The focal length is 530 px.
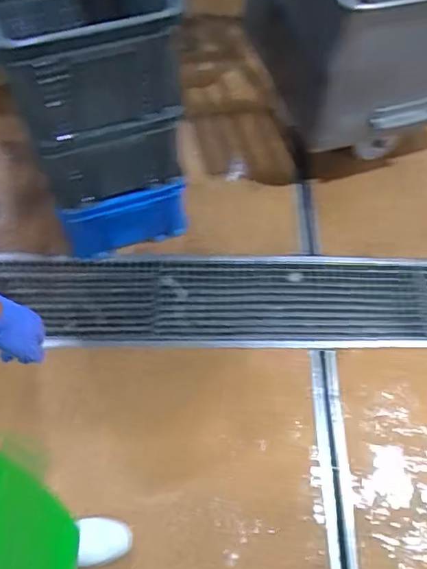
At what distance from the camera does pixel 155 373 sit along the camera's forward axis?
1269 mm

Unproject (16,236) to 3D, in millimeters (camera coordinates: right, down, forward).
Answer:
(-590, -143, 1622)

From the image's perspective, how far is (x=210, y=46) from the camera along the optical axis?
1.834 meters

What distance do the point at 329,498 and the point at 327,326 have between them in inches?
17.39

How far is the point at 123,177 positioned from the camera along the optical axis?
1.228 m

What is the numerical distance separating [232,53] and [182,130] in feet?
1.428

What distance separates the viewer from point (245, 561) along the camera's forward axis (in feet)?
3.701

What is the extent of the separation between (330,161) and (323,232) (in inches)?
11.27

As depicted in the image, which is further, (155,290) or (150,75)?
(155,290)

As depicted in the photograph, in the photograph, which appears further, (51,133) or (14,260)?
(14,260)

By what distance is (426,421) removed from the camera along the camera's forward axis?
1.265 metres

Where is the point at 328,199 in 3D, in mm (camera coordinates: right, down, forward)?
(347, -257, 1572)

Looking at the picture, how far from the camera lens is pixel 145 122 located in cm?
110.6

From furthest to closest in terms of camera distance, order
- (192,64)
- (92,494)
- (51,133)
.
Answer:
(192,64)
(92,494)
(51,133)

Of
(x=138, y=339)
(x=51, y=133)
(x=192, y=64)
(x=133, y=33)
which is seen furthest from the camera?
(x=192, y=64)

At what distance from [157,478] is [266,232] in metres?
0.742

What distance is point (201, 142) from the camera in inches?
59.84

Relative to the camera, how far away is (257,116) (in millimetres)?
1710

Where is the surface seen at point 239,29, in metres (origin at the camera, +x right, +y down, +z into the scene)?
(0.085, -0.822, 1.706)

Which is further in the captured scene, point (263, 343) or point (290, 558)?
point (263, 343)

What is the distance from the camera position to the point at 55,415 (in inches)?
47.76

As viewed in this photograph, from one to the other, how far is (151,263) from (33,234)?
0.423m

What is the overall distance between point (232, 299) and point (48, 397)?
20.60 inches
